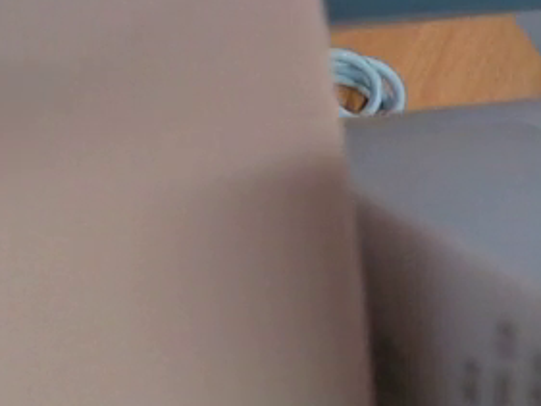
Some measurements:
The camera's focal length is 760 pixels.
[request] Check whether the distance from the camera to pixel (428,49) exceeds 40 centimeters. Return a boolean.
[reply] True
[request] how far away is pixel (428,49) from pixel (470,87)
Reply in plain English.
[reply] The actual distance between pixel (470,87) and pixel (428,49) is close to 4.8 centimeters.
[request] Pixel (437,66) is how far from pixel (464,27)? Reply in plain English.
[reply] The straight-line distance between pixel (464,27) and pixel (437,66) is 6.0 centimeters.
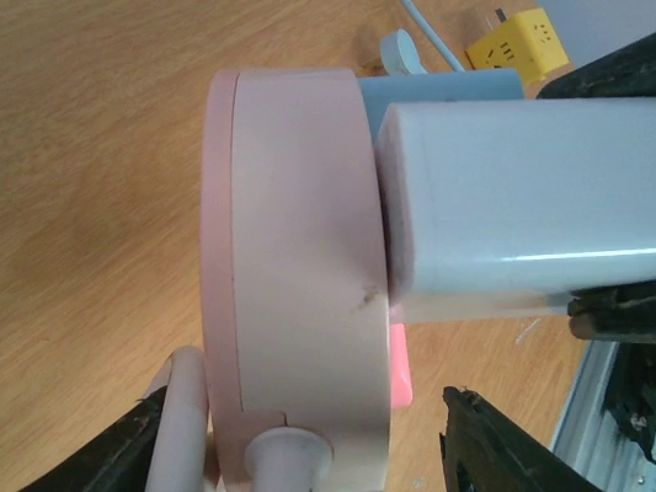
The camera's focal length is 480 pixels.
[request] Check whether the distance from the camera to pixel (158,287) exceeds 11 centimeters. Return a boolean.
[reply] True
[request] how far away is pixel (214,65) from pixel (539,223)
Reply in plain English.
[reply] The actual distance between pixel (539,223) and pixel (214,65) is close to 27.5 centimeters.
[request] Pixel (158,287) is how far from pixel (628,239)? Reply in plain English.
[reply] The straight-line distance between pixel (628,239) and pixel (158,287) is 21.9 centimeters.
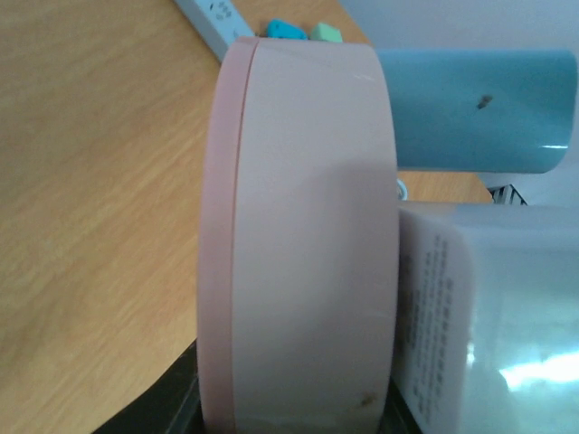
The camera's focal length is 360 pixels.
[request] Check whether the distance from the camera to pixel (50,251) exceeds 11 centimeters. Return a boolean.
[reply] True
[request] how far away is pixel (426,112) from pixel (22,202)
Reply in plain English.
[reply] The actual distance between pixel (22,202) and pixel (426,112) is close to 28.5 centimeters.
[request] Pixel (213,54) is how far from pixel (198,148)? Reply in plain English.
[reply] The straight-line distance between pixel (198,148) and pixel (213,54) is 12.1 centimeters.
